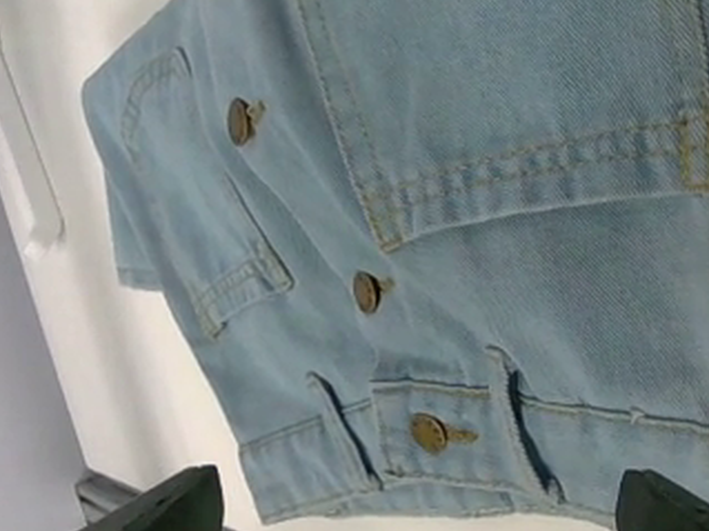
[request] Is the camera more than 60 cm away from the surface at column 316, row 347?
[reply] No
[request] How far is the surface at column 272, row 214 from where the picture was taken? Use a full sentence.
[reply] In this image, the depth of the surface at column 272, row 214 is roughly 34.1 cm.
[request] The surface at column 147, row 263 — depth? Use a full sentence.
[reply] The photo places the surface at column 147, row 263 at a depth of 47.5 cm.
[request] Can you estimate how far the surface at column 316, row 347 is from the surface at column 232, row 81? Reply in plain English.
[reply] Straight-line distance, the surface at column 232, row 81 to the surface at column 316, row 347: 11.4 cm.
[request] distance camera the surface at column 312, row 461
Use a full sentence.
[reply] The distance between the lens and the surface at column 312, row 461 is 39.7 cm.
